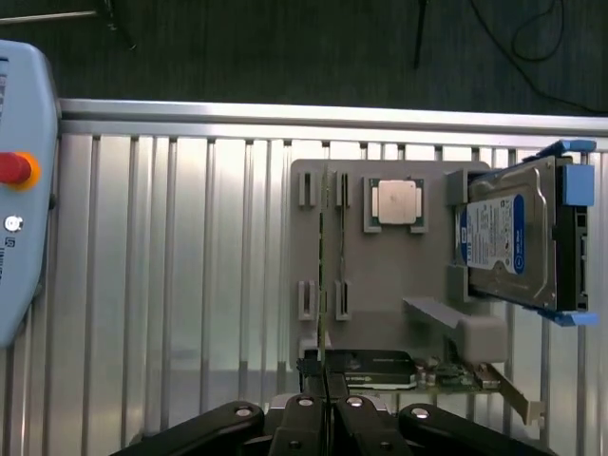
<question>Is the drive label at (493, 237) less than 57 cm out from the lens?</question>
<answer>Yes</answer>
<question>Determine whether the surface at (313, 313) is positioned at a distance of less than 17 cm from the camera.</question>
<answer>No</answer>
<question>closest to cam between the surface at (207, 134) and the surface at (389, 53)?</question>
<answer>The surface at (207, 134)</answer>
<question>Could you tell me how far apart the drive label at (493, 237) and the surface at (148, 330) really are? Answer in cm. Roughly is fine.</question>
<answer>34 cm</answer>
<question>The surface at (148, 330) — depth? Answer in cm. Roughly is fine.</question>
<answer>38 cm</answer>
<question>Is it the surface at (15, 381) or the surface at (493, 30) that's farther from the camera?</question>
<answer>The surface at (493, 30)</answer>
